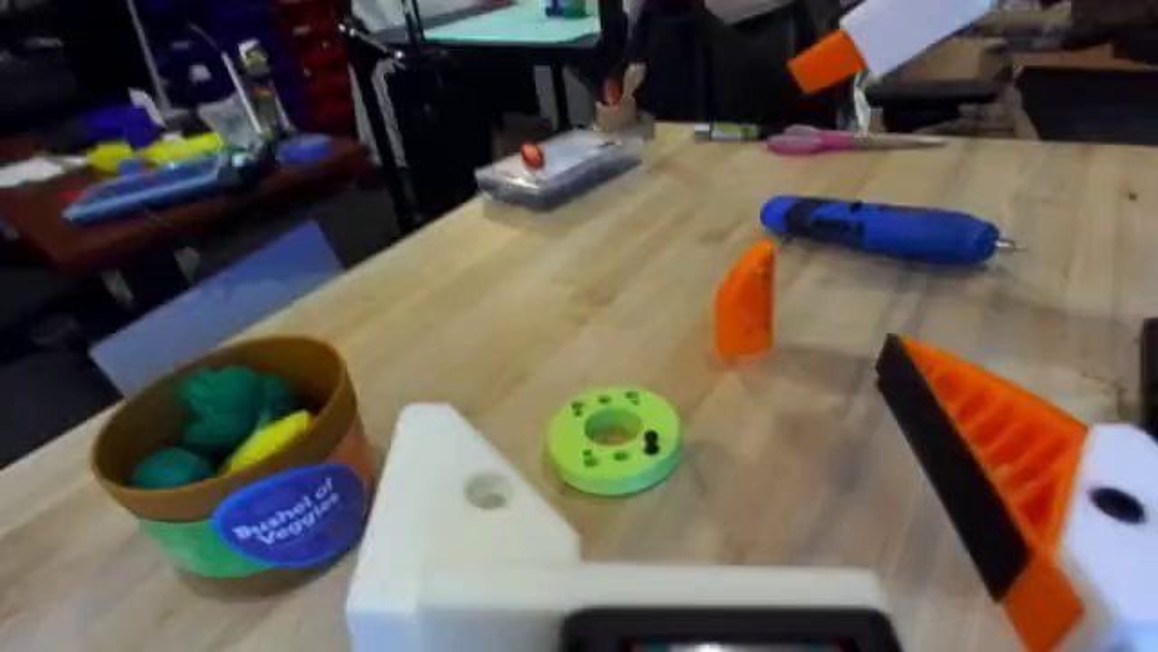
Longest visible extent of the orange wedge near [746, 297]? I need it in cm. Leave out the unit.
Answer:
8.3
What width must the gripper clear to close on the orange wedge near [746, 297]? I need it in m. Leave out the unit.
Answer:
0.042
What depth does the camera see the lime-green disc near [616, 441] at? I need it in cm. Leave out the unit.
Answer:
43.9
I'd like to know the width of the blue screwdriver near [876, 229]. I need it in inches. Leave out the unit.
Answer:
1.8
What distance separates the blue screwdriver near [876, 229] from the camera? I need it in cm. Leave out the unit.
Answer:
58.5
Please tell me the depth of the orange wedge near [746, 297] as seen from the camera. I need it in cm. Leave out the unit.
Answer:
48.0
